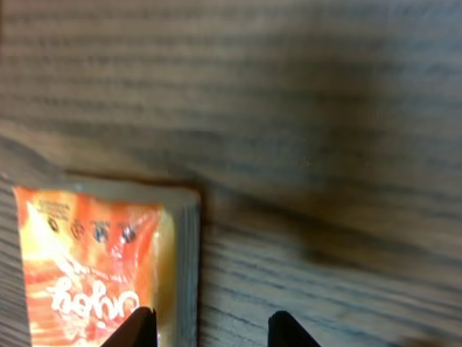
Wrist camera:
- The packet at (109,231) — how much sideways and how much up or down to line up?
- Left by 3.0 cm, then up by 1.6 cm.
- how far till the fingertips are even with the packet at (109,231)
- 2.0 cm.
